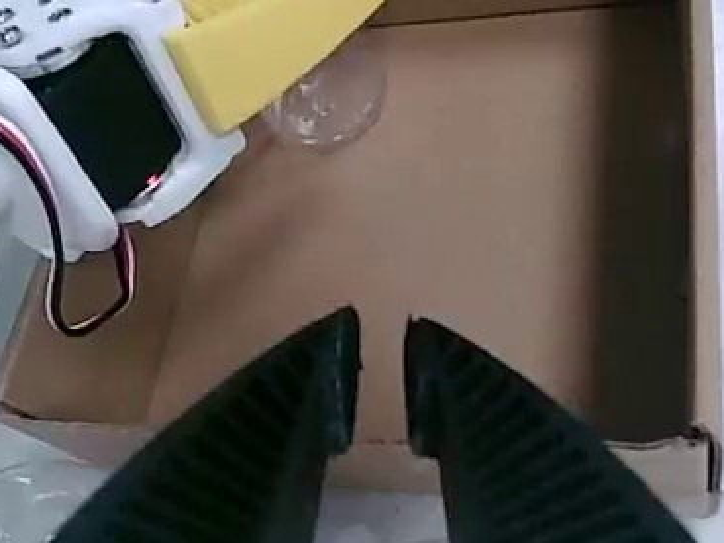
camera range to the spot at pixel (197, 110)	197 millimetres
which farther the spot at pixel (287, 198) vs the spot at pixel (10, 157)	the spot at pixel (287, 198)
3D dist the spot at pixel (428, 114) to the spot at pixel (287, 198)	54 millimetres
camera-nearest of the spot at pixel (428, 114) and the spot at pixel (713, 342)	the spot at pixel (713, 342)
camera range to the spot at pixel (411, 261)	263 millimetres
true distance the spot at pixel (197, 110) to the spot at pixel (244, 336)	89 millimetres
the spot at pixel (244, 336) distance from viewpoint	268 millimetres
